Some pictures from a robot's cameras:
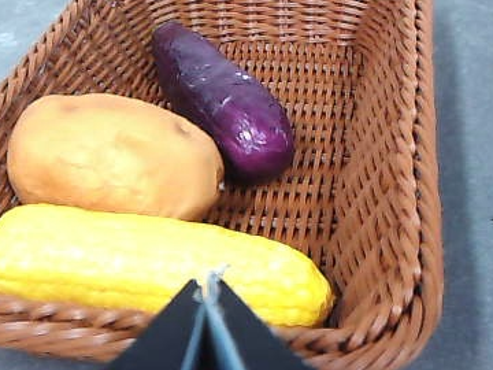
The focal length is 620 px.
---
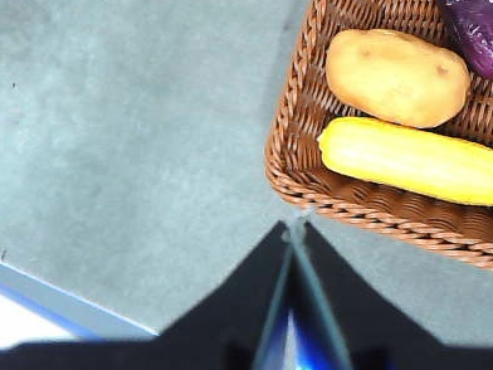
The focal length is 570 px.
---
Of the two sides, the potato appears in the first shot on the left.
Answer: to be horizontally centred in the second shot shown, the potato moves left.
